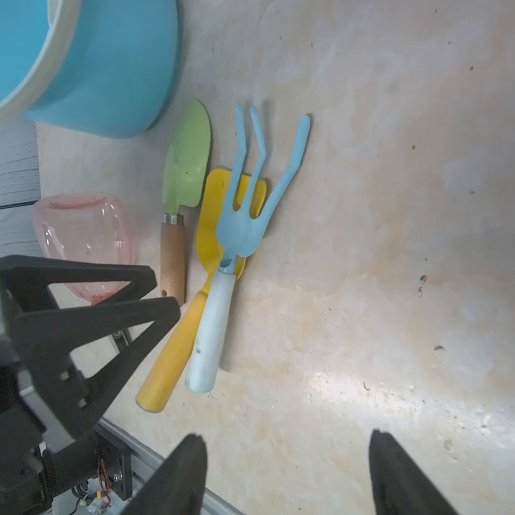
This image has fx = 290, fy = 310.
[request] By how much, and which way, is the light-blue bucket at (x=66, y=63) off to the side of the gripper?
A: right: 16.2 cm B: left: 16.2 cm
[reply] B: left: 16.2 cm
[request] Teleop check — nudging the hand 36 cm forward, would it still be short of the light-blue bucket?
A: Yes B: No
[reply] B: No
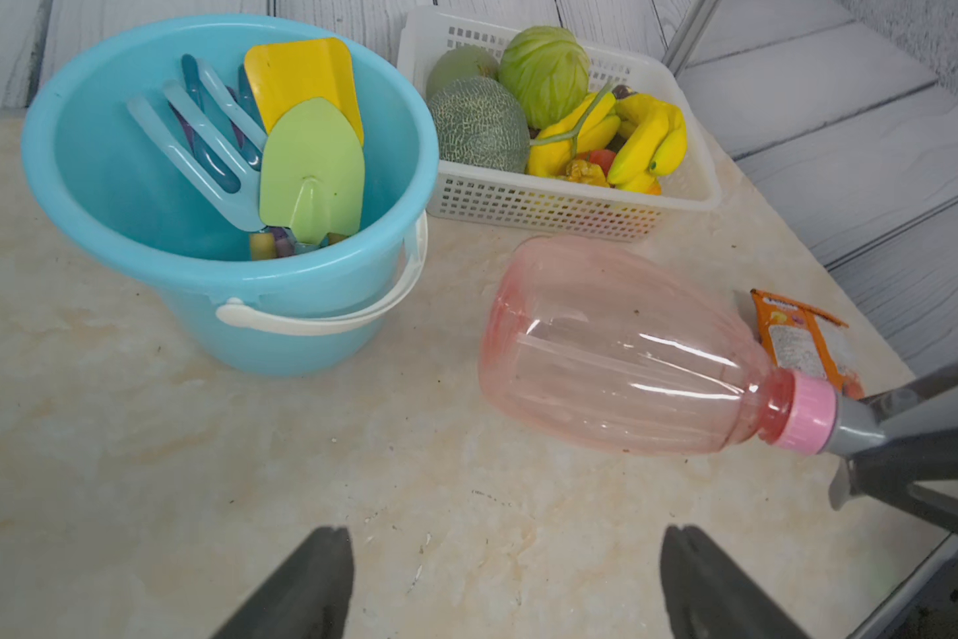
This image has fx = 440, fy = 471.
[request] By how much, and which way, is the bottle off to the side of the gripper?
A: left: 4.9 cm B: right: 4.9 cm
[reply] B: right: 4.9 cm
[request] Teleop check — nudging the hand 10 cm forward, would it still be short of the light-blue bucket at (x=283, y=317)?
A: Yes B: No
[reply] A: Yes
